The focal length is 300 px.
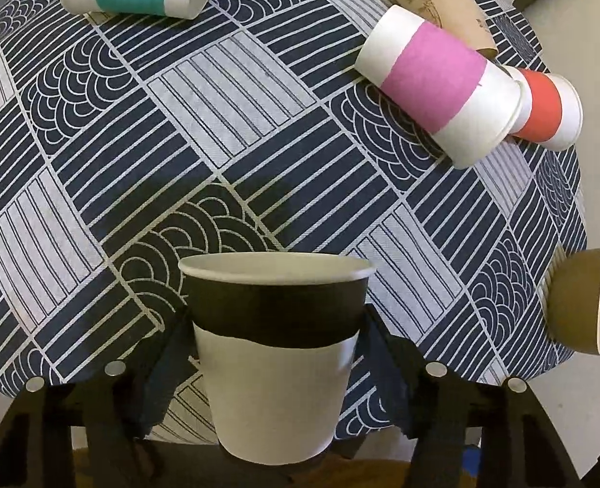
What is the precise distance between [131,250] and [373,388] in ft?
0.509

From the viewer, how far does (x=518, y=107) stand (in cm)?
11.8

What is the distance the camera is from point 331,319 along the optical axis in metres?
0.089

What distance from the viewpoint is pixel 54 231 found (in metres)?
0.123

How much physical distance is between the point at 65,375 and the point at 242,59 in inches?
8.54

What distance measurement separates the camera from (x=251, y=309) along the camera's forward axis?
0.083 metres

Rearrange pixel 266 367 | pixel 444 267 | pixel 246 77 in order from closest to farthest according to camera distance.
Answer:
1. pixel 266 367
2. pixel 246 77
3. pixel 444 267

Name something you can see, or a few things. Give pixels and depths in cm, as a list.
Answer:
- upright black-and-white cup [274,356]: 8.6 cm
- patterned tablecloth [198,115]: 14.7 cm
- worktop [188,143]: 14.6 cm

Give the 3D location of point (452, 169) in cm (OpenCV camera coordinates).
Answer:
(10.8, -5.1, 18.6)

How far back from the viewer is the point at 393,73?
0.459 ft

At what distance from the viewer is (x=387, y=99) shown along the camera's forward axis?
17.6 centimetres

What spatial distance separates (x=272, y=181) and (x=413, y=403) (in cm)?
12.4

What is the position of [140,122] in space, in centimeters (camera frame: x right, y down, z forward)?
(-8.8, -6.8, 13.9)

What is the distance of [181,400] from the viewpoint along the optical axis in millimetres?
136

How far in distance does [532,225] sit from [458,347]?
134 millimetres

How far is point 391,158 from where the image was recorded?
17.3cm

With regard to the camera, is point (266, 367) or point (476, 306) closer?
point (266, 367)

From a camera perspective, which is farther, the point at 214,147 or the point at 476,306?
the point at 476,306
